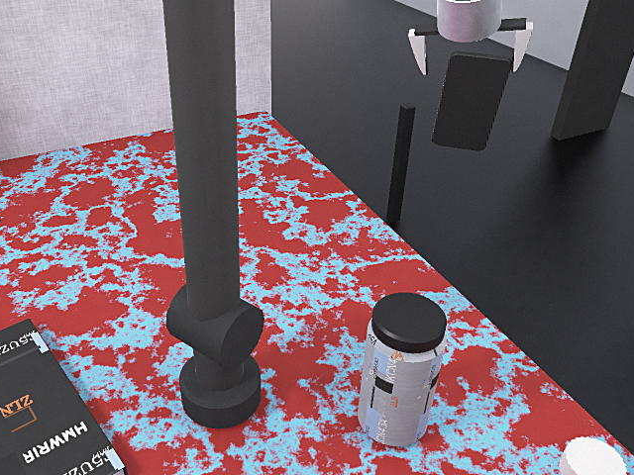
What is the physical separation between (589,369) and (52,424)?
1.560 meters

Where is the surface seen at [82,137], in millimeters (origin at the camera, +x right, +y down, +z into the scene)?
(-374, -160, 953)

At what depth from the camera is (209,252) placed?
440mm

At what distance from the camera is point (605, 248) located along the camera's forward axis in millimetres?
2179

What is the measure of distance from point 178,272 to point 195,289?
0.255 metres

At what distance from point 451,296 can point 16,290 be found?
0.491 m

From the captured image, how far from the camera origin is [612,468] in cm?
50.3

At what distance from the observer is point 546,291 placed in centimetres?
198.0

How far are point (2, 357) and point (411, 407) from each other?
0.387m

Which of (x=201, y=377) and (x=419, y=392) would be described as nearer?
(x=419, y=392)

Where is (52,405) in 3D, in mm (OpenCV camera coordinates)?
(-235, 149, 529)

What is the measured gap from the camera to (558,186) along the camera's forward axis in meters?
2.516

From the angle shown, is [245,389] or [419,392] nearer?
[419,392]

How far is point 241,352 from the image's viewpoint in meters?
0.500

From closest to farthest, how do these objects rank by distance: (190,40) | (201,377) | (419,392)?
(190,40), (419,392), (201,377)

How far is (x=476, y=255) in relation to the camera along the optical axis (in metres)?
2.119

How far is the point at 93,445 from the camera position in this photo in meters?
0.498

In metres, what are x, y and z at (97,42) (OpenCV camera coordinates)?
(-0.325, -0.290, 0.887)

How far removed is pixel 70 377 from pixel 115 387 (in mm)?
47

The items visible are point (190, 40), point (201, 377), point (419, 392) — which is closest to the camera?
point (190, 40)

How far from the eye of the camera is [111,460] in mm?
488

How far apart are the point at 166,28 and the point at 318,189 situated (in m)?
0.523
